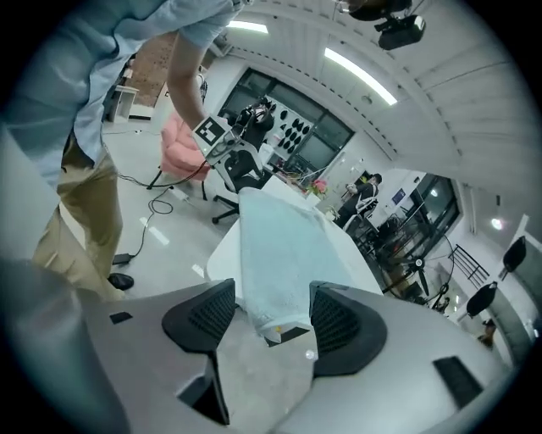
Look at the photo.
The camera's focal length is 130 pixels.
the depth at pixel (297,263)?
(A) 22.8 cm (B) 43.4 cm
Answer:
(A)
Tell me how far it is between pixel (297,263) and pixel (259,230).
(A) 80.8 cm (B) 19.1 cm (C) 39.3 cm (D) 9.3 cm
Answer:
(D)
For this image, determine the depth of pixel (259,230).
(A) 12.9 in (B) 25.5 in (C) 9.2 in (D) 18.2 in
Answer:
(C)
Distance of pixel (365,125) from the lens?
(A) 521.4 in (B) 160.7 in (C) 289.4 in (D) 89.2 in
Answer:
(D)
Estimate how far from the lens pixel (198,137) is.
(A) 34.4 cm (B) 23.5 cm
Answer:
(B)
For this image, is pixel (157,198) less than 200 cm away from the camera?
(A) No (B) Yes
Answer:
(B)
